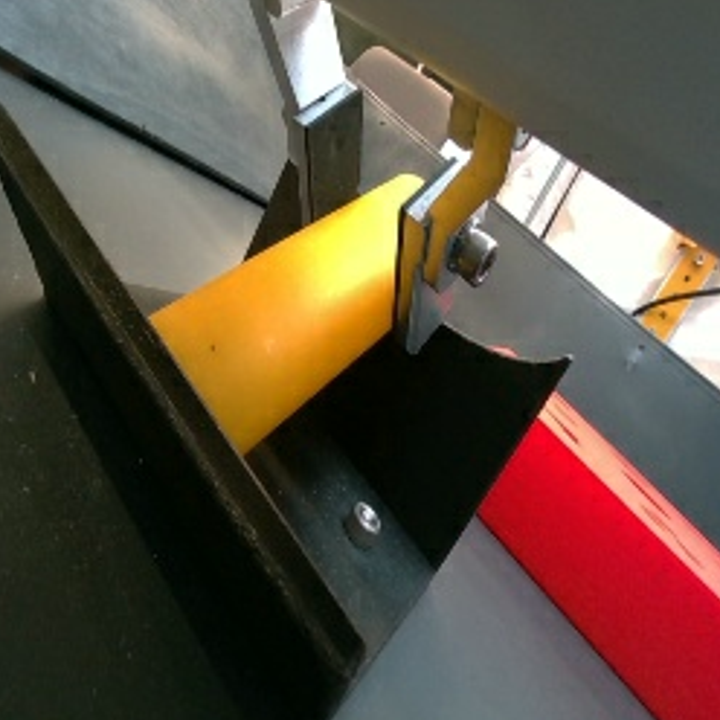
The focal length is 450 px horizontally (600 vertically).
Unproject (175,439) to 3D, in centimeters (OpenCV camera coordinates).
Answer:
(-2.9, 1.0, 7.1)

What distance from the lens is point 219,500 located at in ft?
0.22

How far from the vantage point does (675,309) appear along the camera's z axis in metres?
0.55

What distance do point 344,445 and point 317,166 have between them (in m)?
0.08

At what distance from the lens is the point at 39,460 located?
94mm

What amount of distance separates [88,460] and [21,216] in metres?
0.04

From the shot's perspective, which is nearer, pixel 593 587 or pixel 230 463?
pixel 230 463

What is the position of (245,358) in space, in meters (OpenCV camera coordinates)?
(-0.027, 0.000, 0.105)

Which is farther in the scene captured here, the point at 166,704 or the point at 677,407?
the point at 677,407

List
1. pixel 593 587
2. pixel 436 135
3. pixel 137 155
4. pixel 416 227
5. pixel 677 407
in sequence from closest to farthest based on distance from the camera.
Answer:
pixel 416 227
pixel 593 587
pixel 137 155
pixel 677 407
pixel 436 135

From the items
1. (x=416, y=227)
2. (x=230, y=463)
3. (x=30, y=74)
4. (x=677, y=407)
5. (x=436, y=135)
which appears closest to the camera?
(x=230, y=463)

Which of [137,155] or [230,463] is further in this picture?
[137,155]

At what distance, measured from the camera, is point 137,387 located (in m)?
0.08

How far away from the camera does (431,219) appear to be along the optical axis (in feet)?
0.35

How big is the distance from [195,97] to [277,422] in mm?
313

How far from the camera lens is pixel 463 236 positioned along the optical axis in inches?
4.47

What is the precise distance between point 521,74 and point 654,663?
22.3 cm

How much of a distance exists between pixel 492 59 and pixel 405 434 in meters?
0.11

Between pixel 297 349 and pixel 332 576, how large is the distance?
4.5cm

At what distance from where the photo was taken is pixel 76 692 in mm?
71

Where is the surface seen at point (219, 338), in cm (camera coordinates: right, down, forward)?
(-3.2, -0.4, 10.3)

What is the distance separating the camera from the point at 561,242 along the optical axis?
61.1 cm

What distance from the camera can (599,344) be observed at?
1.733ft
